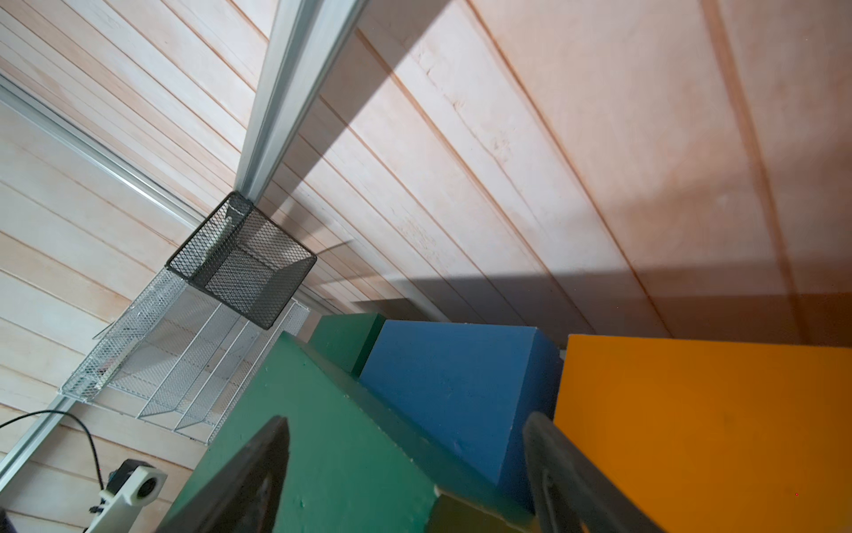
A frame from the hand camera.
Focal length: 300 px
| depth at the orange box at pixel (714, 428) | 149 millimetres. |
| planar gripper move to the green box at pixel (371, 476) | Left by 23 millimetres, down by 86 millimetres. |
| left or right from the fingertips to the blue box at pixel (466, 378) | Right. |
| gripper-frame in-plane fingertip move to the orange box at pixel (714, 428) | Right by 151 millimetres, down by 47 millimetres. |
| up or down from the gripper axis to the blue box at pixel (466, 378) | Down. |
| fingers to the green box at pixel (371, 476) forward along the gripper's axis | 37 millimetres. |
